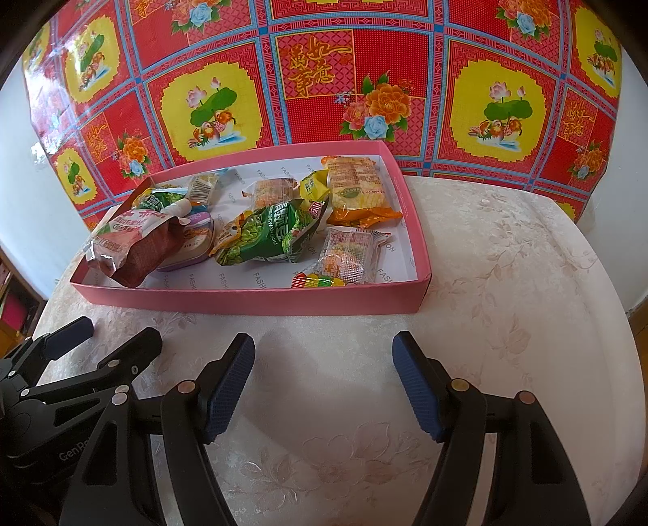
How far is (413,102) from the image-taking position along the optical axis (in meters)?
0.18

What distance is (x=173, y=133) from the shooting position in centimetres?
21.0

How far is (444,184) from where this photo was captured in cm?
21.5

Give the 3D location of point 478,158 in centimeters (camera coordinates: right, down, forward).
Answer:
(16.5, -12.0, 20.7)

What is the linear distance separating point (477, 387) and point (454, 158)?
0.717 ft

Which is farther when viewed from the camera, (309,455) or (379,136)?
(379,136)

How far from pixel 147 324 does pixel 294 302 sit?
11.2 centimetres

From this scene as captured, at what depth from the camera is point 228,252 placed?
144 mm

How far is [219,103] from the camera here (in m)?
0.19

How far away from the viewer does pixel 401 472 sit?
0.08 metres

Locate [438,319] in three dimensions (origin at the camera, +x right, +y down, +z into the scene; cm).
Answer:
(6.5, 2.7, 12.9)

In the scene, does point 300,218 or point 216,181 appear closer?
point 300,218

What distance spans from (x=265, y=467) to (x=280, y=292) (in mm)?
85

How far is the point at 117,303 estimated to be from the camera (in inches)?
5.73

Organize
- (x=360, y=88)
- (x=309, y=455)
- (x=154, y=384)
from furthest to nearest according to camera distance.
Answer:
(x=360, y=88), (x=154, y=384), (x=309, y=455)

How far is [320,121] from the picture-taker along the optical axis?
0.20 m

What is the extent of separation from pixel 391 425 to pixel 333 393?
0.106 feet

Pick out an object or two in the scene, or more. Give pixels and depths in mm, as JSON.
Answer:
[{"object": "pink tray", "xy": [251, 301], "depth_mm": 124}]
